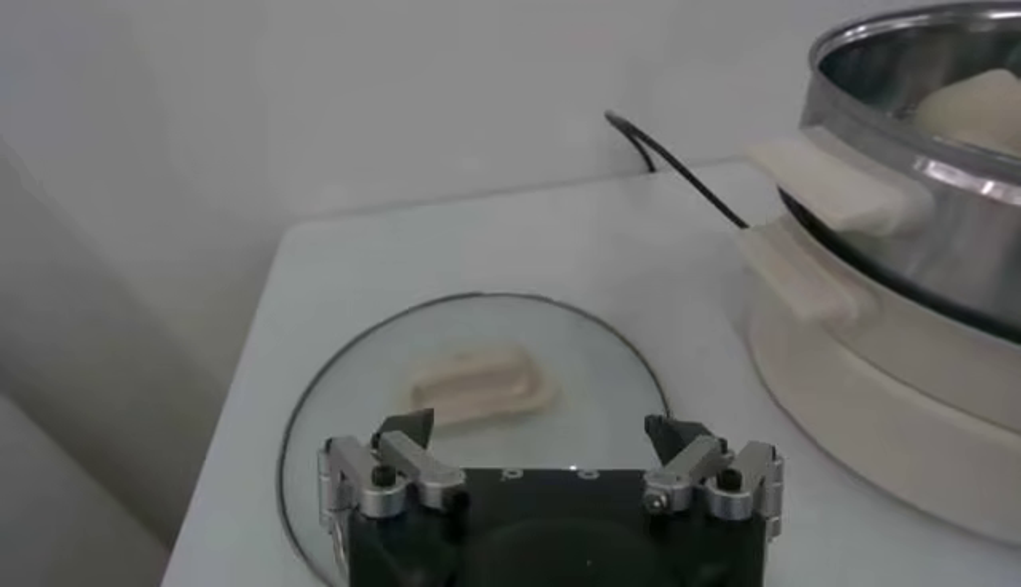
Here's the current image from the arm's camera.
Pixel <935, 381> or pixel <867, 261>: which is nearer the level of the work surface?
pixel <935, 381>
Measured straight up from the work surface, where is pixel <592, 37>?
162 mm
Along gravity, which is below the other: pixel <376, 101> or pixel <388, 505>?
pixel <376, 101>
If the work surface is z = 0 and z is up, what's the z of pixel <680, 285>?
0 mm
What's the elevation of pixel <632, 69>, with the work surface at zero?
124 mm
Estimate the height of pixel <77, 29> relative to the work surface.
220 mm
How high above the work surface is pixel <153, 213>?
44 mm
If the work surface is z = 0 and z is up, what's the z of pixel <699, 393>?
0 mm
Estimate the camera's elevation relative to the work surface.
301 mm
